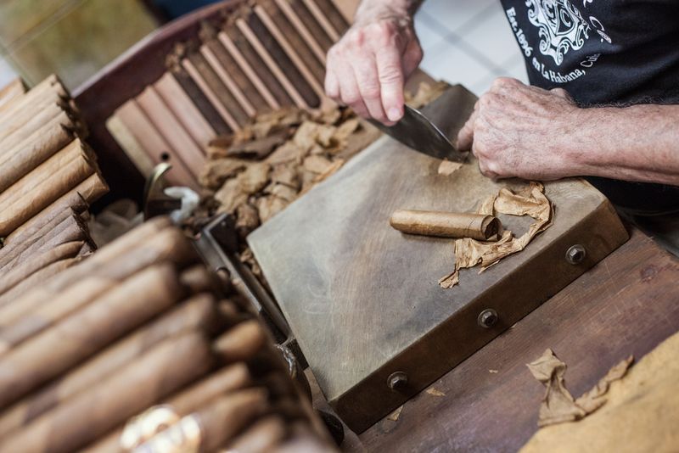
Determine whether the metal tool at (422, 136) or the tobacco leaf scrap at (561, 395) is closer to the camera.
Answer:
tobacco leaf scrap
Width across the rolled cigar at (445, 224), please. I need it in mm. Just the number.
Answer:
23
Tell me how long the rolled cigar at (445, 224) is, end to end. I need it in mm. Just the number.
Answer:
104
Estimate depth: the rolled cigar at (445, 224). I need it in mm. Just the number.
Answer:
969
